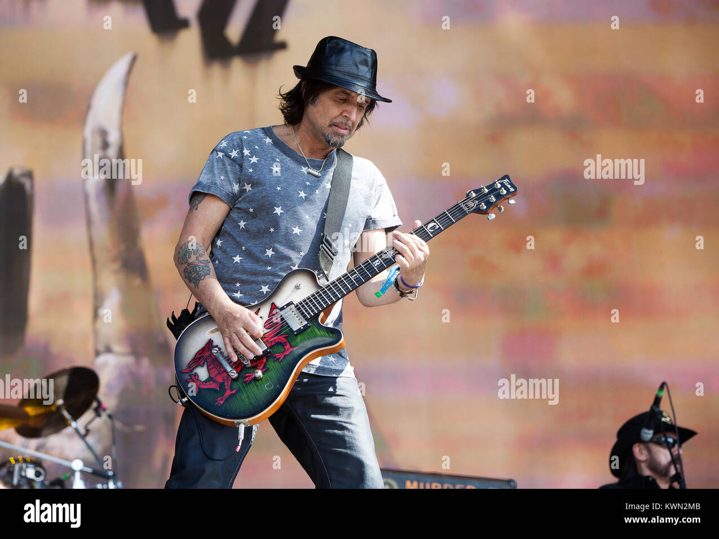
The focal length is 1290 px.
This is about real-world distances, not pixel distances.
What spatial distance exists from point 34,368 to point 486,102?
367cm

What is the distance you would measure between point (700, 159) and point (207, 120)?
3550mm

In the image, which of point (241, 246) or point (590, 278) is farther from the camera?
point (590, 278)

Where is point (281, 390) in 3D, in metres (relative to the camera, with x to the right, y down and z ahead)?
(-0.29, 0.44, 4.72)

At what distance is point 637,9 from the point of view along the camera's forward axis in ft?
30.5

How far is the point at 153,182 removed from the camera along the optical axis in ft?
30.2

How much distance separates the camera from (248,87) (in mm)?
9205

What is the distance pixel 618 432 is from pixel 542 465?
0.57 metres

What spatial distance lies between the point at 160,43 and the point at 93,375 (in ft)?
7.85

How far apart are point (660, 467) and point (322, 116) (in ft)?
12.2

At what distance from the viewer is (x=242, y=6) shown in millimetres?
9197

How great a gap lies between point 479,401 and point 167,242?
8.09ft

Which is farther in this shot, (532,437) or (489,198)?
(532,437)

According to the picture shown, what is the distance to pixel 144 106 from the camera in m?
9.19

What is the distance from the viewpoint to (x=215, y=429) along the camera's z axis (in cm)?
465

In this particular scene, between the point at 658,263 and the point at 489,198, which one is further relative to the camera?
the point at 658,263

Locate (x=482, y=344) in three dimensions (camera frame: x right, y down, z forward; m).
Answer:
(0.87, 0.53, 9.08)

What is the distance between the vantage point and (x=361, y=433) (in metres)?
4.99

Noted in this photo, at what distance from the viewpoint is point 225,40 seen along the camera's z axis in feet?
30.2

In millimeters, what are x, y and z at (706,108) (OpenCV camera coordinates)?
(2507, -1162, 9315)

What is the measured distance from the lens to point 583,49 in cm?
923
